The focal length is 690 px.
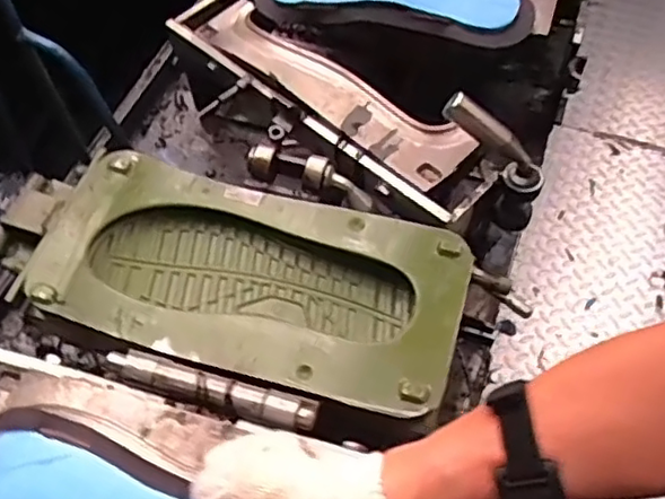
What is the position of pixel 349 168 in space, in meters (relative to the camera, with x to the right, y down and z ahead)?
(0.016, -0.077, 0.659)

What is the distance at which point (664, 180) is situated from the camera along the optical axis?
1.722m

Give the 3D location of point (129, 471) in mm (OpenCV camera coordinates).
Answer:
(-136, 148, 461)

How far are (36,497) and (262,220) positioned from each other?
279 mm

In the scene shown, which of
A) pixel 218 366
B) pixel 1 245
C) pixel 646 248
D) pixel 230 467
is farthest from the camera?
pixel 646 248

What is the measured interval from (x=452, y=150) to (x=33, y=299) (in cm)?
38.3

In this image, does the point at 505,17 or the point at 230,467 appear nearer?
the point at 230,467

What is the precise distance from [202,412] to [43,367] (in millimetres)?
134

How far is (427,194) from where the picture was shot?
63.2 cm

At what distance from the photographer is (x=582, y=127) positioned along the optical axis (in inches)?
72.41

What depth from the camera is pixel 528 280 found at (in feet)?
5.138

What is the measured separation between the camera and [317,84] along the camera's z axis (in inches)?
26.79

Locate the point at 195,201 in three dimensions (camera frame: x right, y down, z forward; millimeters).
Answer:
(-121, -42, 610)

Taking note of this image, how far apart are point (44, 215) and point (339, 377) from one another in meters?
0.296

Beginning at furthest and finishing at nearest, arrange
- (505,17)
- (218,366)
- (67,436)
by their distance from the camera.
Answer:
(505,17) > (218,366) > (67,436)

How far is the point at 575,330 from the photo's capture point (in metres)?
1.482

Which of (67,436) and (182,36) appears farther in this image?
(182,36)

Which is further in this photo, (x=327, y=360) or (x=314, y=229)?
(x=314, y=229)

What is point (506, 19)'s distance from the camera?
27.86 inches

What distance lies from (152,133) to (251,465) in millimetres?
569

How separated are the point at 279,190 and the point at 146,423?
0.237 meters

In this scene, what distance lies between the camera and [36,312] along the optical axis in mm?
557

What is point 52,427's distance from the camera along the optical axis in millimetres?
486
